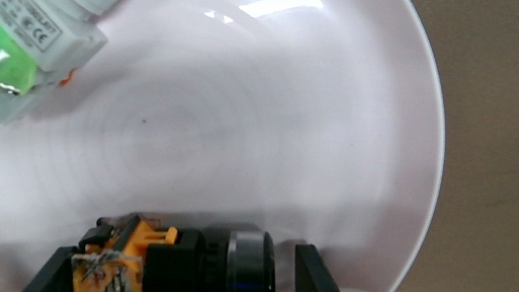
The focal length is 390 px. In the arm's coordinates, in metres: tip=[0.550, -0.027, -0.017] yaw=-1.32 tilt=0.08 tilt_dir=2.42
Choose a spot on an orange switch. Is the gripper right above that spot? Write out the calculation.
Orange switch: at (175, 288)
Going straight down, the gripper lands at: (186, 254)
Gap right in the picture ~ 0.001 m
Gap up in the picture ~ 0.009 m (as if seen from straight overhead; perspective puts the point's pixel below the landing spot)
Picture right, in the arm's axes = (cos(yaw), sin(yaw)) = (cos(-1.32), sin(-1.32)) = (0.248, -0.969)
Picture up, in the arm's axes = (-sin(yaw), cos(yaw)) = (0.969, 0.248)
Move = gap right * picture right + gap up * picture up = 0.001 * (0.248, -0.969) + 0.009 * (0.969, 0.248) = (0.009, 0.001) m
Target = tip + move = (0.550, -0.027) + (0.009, 0.001) = (0.559, -0.026) m
Distance to move = sqrt(0.009**2 + 0.001**2) = 0.009 m
Lined up (within 0.02 m)? 0.009 < 0.02, so yes
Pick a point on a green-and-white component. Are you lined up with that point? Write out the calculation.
Green-and-white component: at (28, 29)
Going straight down, the gripper lands at: (186, 254)
Gap right in the picture ~ -0.039 m
Gap up in the picture ~ 0.091 m
Picture right, in the arm's axes = (cos(yaw), sin(yaw)) = (cos(-1.32), sin(-1.32)) = (0.248, -0.969)
Picture up, in the arm's axes = (-sin(yaw), cos(yaw)) = (0.969, 0.248)
Move = gap right * picture right + gap up * picture up = -0.039 * (0.248, -0.969) + 0.091 * (0.969, 0.248) = (0.079, 0.060) m
Target = tip + move = (0.550, -0.027) + (0.079, 0.060) = (0.629, 0.033) m
Distance to move = sqrt(0.079**2 + 0.060**2) = 0.099 m
Lined up (within 0.02 m)? 0.099 >= 0.02, so no
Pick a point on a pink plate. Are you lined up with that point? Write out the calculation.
Pink plate: at (362, 121)
Going straight down, the gripper lands at: (186, 254)
Gap right in the picture ~ 0.066 m
Gap up in the picture ~ 0.060 m
Picture right, in the arm's axes = (cos(yaw), sin(yaw)) = (cos(-1.32), sin(-1.32)) = (0.248, -0.969)
Picture up, in the arm's axes = (-sin(yaw), cos(yaw)) = (0.969, 0.248)
Move = gap right * picture right + gap up * picture up = 0.066 * (0.248, -0.969) + 0.060 * (0.969, 0.248) = (0.075, -0.049) m
Target = tip + move = (0.550, -0.027) + (0.075, -0.049) = (0.625, -0.076) m
Distance to move = sqrt(0.075**2 + (-0.049)**2) = 0.090 m
Lined up (within 0.02 m)? 0.090 >= 0.02, so no
